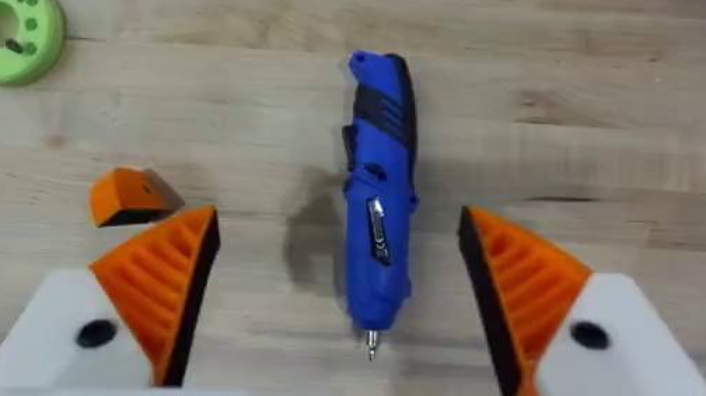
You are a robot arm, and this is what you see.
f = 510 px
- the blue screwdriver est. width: 5.0 cm.
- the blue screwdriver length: 22.5 cm.
